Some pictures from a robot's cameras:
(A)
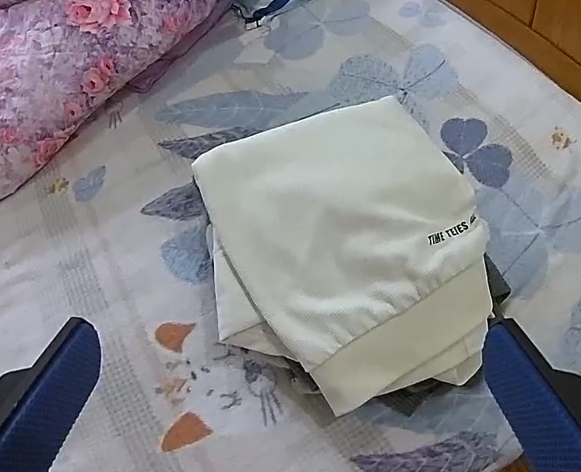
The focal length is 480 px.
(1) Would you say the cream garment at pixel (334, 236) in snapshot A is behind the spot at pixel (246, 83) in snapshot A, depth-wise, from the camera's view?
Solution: No.
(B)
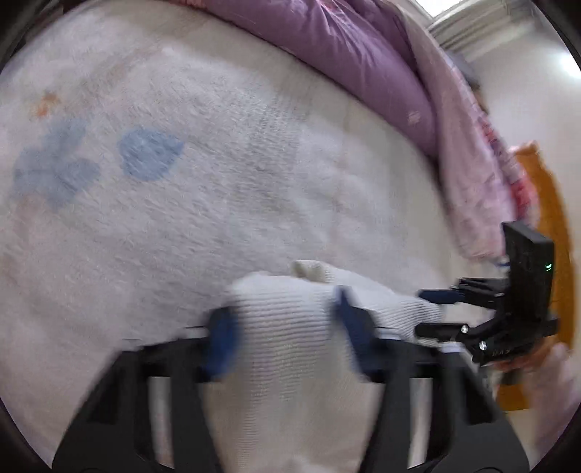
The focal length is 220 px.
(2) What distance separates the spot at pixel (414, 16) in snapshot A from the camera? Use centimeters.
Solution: 89.1 cm.
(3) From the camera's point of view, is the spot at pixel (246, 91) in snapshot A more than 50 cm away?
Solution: Yes.
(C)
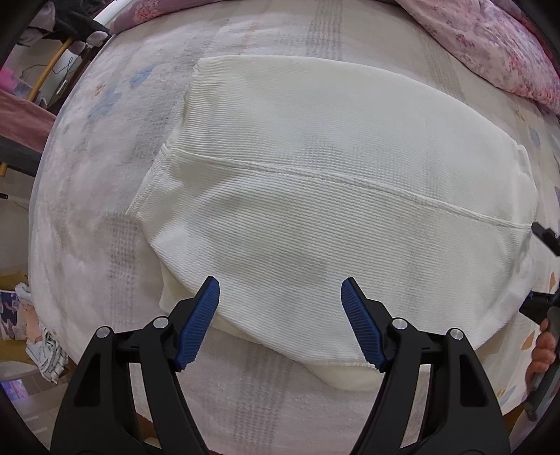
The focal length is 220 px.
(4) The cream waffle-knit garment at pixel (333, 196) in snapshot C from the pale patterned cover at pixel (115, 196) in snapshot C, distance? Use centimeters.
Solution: 27.8 cm.
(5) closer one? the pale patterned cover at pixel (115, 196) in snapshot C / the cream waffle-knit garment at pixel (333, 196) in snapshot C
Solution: The cream waffle-knit garment.
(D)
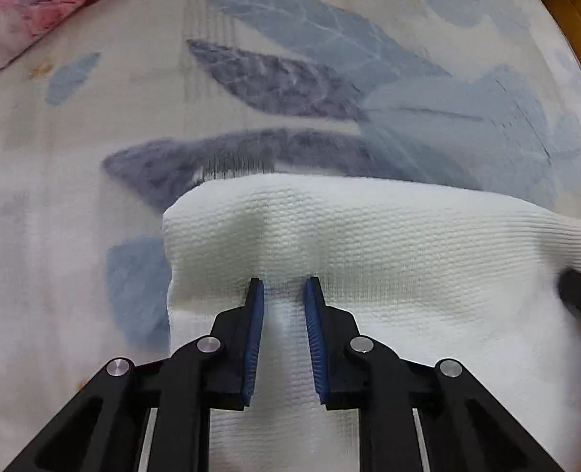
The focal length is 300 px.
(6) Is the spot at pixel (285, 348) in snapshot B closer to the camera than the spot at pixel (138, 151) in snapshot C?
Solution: Yes.
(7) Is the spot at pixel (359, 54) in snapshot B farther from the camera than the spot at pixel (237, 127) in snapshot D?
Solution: Yes.
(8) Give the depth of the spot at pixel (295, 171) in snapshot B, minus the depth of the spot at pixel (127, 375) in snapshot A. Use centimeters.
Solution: -33.0 cm.
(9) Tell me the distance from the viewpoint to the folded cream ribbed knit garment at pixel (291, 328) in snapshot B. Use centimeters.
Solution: 11.4 cm.
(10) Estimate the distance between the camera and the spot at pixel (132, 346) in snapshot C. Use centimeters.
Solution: 6.2 cm.
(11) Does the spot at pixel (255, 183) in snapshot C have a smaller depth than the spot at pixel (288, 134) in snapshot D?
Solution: Yes.
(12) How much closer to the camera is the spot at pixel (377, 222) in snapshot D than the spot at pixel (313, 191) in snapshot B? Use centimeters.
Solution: 13.2 cm.
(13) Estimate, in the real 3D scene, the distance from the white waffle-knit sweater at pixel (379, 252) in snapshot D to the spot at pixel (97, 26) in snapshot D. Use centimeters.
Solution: 33.1 cm.
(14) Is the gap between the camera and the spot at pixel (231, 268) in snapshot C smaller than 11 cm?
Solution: No.
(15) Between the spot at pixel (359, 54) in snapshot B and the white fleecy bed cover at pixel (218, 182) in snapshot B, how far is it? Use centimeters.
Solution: 39.3 cm.
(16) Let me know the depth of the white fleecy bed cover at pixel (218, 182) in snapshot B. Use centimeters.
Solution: 21.2 cm.
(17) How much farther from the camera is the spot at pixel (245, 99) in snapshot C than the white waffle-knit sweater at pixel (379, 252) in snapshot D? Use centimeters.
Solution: 6.6 cm.
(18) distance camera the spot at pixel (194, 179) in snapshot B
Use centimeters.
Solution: 20.1 cm.
